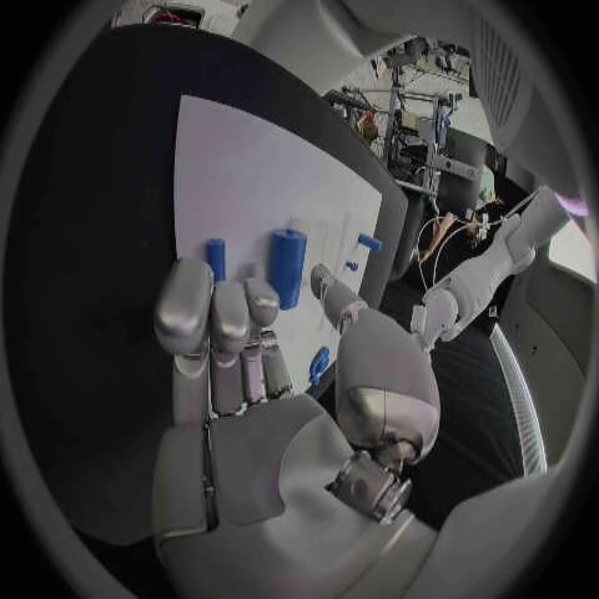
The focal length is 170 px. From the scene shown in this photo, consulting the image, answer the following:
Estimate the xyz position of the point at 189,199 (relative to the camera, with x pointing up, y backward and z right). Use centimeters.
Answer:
(5.6, -9.6, -7.3)

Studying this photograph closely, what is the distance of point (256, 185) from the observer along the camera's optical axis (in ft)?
0.421

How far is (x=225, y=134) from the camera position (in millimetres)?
93

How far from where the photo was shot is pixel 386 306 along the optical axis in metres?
1.725

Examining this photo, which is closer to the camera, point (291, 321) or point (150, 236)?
point (150, 236)

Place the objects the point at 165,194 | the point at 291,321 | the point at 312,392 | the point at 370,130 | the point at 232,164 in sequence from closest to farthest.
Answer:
the point at 165,194
the point at 232,164
the point at 291,321
the point at 312,392
the point at 370,130

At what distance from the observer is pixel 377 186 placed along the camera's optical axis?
0.292 metres

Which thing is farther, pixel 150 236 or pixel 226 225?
pixel 226 225

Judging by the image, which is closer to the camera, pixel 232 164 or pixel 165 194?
pixel 165 194

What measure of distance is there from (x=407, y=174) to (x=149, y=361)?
1.631 metres

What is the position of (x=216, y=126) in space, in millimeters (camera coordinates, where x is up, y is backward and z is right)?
(96, -86, -55)

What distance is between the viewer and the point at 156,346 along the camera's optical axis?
0.119 m

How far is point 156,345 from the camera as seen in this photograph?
11.9 centimetres

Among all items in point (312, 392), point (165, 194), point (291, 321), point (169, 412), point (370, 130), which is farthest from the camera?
point (370, 130)

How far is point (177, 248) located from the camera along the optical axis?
0.103 m

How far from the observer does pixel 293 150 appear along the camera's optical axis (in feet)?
0.453

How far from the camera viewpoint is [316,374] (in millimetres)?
369

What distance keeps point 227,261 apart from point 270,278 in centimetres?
4.9

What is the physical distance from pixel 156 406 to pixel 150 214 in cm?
15.0

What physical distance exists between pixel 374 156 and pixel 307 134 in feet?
0.599

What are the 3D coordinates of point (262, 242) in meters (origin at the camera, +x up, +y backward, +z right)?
(0.043, -0.156, -0.031)

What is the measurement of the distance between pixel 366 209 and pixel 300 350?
0.243 meters

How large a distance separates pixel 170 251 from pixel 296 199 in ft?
0.409
